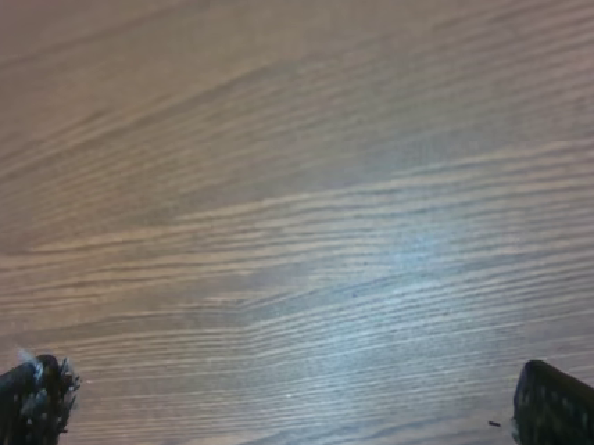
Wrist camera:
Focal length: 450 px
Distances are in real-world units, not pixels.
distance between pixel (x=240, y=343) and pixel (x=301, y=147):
6.0 inches
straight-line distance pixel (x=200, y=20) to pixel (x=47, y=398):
15.6 inches
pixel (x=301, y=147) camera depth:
13.7 inches
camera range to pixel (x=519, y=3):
13.1 inches
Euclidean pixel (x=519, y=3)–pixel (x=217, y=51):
9.7 inches
